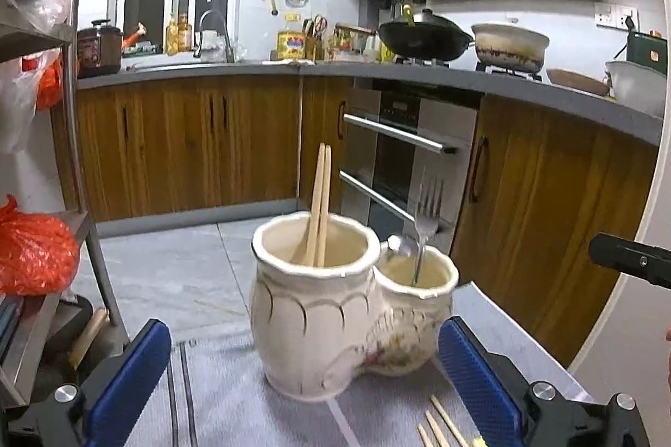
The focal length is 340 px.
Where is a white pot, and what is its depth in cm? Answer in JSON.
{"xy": [312, 317], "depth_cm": 19.8}
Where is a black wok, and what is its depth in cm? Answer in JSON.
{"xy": [424, 35], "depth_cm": 95.1}
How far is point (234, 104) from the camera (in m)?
1.443
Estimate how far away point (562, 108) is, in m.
0.407
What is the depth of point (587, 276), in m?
0.421
